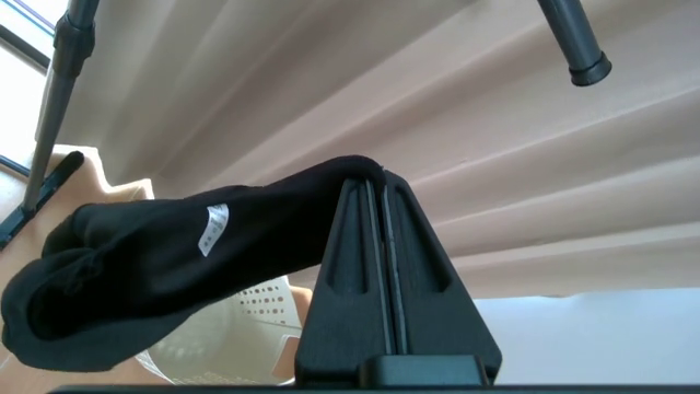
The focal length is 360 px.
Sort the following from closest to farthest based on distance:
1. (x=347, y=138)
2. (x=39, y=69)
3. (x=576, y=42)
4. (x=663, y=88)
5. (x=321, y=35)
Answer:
(x=576, y=42) → (x=663, y=88) → (x=321, y=35) → (x=347, y=138) → (x=39, y=69)

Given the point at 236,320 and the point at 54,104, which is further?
the point at 236,320

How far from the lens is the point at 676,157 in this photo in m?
0.476

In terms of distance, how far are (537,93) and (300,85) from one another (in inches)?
14.24

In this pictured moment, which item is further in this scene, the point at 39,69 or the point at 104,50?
the point at 39,69

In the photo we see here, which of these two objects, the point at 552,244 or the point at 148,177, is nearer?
the point at 552,244

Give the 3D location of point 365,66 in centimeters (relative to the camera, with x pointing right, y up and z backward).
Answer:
(2.4, 18.9, -50.5)

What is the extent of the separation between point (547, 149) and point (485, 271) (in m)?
0.397

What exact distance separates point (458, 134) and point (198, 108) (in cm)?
54.7

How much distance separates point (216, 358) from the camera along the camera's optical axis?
1.118 m

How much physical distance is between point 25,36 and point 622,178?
1449 millimetres

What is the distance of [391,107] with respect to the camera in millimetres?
599

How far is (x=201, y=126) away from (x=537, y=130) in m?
0.698

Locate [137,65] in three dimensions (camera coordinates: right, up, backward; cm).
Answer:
(-42.8, 26.9, -70.4)

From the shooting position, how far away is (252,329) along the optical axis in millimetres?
1117

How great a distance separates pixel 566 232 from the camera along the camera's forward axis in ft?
2.195

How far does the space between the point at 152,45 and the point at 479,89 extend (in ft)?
1.932

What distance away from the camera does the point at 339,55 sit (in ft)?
1.728

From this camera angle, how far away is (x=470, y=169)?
60.8cm

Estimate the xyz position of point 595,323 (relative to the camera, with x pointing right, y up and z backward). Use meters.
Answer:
(0.554, -0.282, -0.789)

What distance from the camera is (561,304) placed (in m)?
0.862

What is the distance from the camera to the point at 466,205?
668mm

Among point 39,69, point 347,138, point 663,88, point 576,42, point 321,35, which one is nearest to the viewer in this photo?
point 576,42
